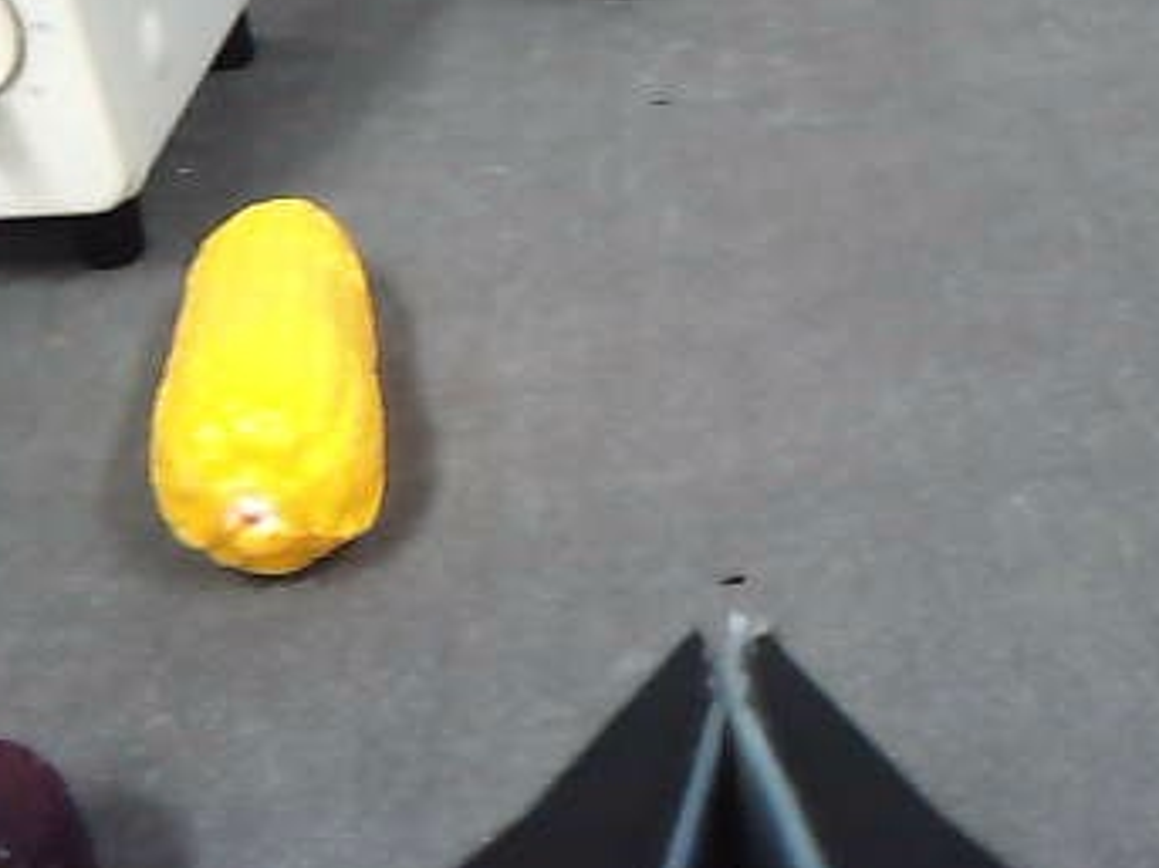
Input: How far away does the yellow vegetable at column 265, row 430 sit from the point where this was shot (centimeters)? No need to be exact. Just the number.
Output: 30
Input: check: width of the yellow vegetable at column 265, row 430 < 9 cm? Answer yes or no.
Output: Yes
